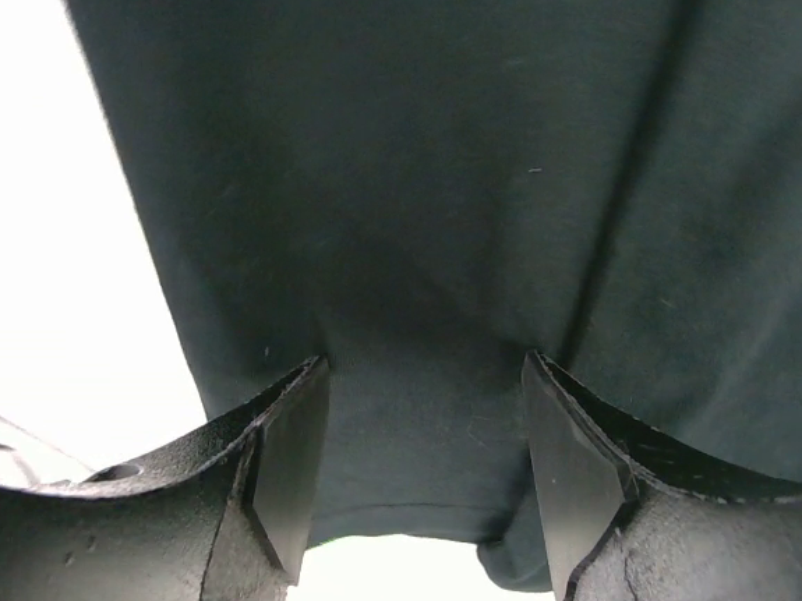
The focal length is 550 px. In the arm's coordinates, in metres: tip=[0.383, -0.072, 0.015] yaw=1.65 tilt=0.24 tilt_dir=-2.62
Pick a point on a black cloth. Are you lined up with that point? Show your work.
Black cloth: at (417, 172)
Where the gripper would land: (426, 356)
Offset right in the picture: about -0.001 m
Offset up in the picture: about 0.054 m
Picture right, in the arm's axes = (cos(yaw), sin(yaw)) = (cos(1.65), sin(1.65)) = (-0.079, 0.997)
Picture up, in the arm's axes = (-sin(yaw), cos(yaw)) = (-0.997, -0.079)
Move = offset right * picture right + offset up * picture up = -0.001 * (-0.079, 0.997) + 0.054 * (-0.997, -0.079) = (-0.054, -0.005) m
New position = tip + move = (0.383, -0.072) + (-0.054, -0.005) = (0.329, -0.077) m
Length of the move = sqrt((-0.054)^2 + (-0.005)^2) = 0.054 m
Lined up (within 0.02 m)? 0.054 >= 0.02, so no
